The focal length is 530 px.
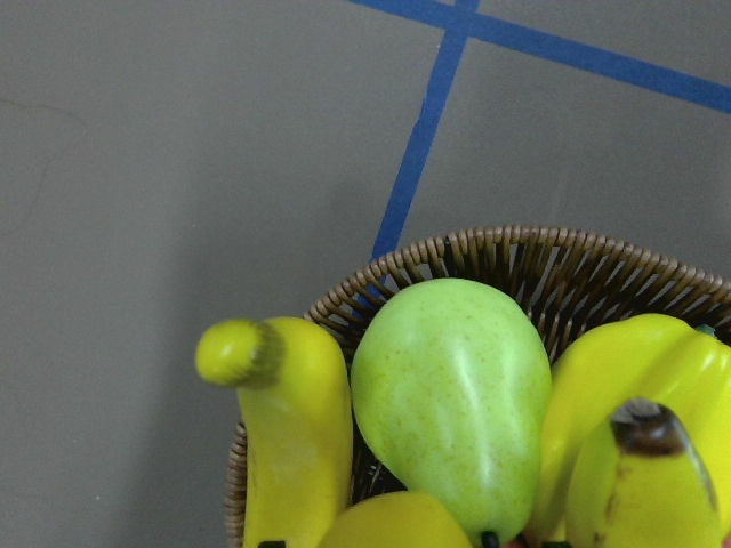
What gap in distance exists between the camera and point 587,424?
178 mm

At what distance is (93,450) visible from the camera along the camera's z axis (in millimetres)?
268

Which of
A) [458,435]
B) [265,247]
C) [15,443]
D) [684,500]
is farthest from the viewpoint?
[15,443]

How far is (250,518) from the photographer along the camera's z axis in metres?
0.190

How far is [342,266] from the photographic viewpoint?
0.244 metres

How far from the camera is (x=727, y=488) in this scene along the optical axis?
0.164m

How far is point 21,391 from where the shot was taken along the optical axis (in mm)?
270

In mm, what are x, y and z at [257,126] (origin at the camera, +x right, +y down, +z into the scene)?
(-50, -67, 242)

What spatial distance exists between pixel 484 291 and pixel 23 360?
23.5cm

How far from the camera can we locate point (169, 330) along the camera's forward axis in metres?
0.257

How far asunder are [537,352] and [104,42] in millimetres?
236

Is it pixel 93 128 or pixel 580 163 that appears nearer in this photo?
pixel 580 163

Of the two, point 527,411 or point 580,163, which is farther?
point 580,163

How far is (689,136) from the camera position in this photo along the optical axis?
22.1 centimetres

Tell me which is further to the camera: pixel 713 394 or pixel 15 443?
pixel 15 443

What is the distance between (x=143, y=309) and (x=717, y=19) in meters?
0.284

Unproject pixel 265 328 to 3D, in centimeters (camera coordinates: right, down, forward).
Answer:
(-2.6, 1.5, 13.9)

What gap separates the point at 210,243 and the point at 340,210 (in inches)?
2.54

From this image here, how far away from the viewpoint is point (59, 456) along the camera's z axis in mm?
271

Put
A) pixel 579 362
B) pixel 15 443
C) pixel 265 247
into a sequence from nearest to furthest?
pixel 579 362 → pixel 265 247 → pixel 15 443

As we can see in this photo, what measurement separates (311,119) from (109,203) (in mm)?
107

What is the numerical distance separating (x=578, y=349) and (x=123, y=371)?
0.211 m

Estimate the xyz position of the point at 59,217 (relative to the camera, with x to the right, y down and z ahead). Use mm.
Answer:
(-150, -27, 258)
